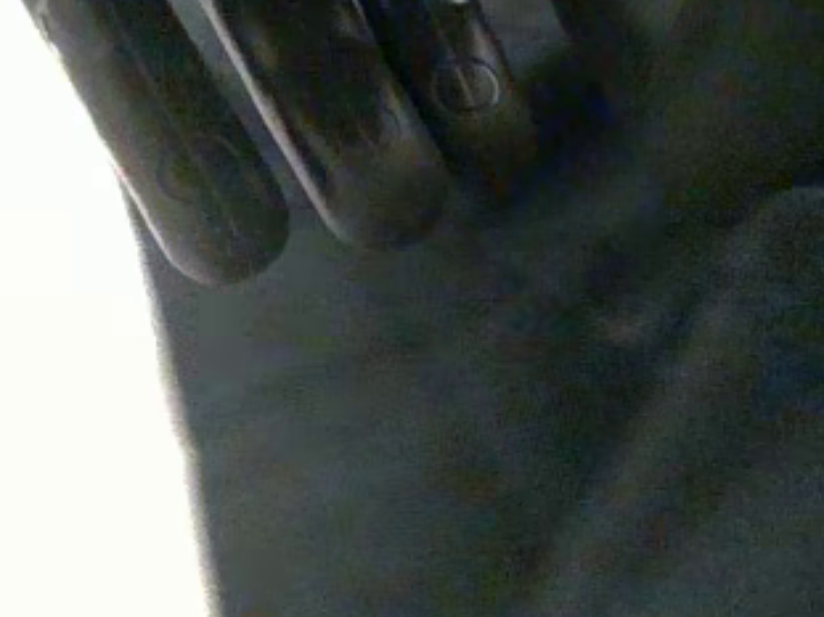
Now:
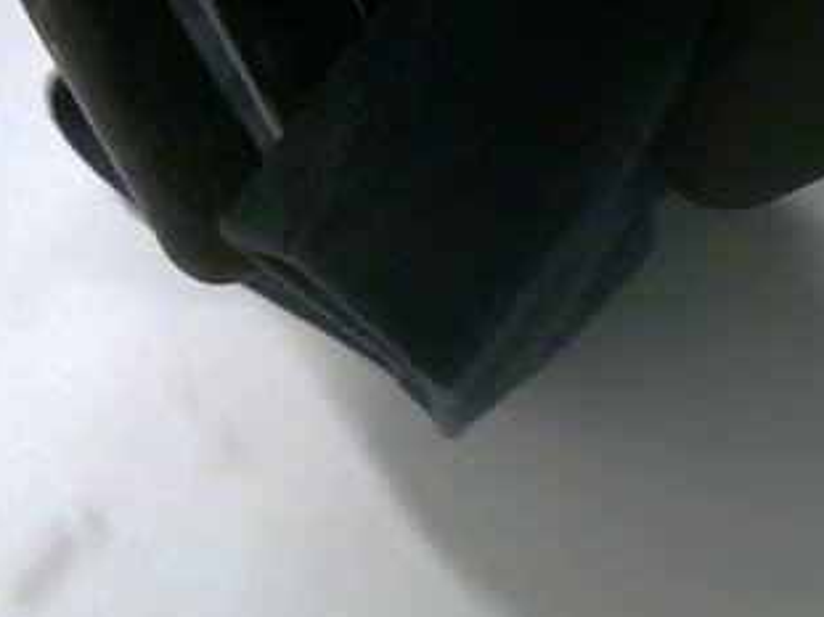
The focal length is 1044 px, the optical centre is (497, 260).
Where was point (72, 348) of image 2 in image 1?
out of view
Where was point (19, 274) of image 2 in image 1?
out of view
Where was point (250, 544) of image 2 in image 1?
out of view
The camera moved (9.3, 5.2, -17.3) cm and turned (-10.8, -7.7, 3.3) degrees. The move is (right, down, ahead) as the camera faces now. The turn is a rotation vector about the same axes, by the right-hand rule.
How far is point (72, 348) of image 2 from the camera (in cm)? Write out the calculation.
Same point in image 1: out of view, so can't triangulate
Depth ≈ 25.8 cm
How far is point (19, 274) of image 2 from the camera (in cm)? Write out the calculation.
Same point in image 1: out of view, so can't triangulate
Depth ≈ 29.4 cm
